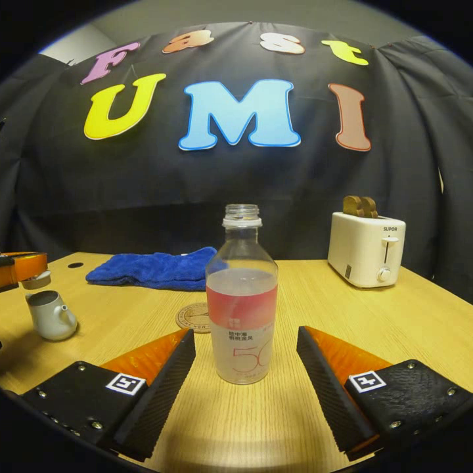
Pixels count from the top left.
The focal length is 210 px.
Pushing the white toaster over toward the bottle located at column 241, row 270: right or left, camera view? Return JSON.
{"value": "left"}
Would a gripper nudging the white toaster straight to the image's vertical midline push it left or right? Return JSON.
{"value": "left"}
